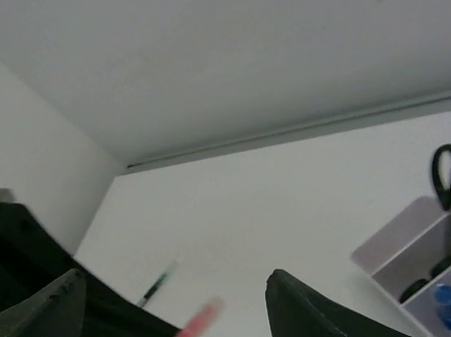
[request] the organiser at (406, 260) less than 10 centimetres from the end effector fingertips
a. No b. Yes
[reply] a. No
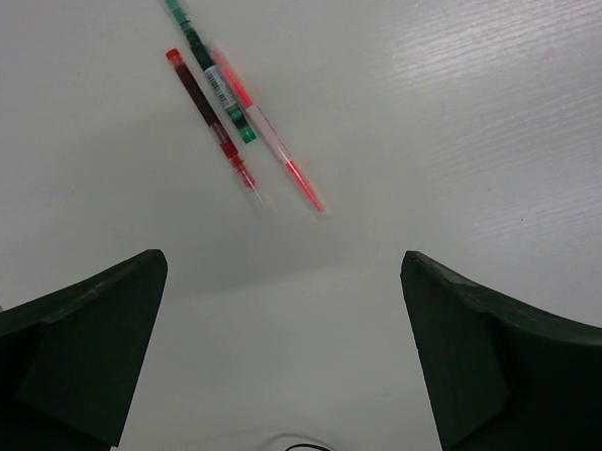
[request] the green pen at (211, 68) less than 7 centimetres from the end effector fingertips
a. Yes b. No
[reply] b. No
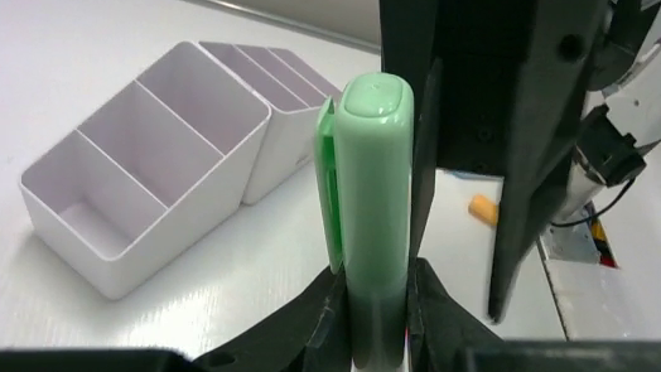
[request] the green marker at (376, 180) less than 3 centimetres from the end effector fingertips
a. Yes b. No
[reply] b. No
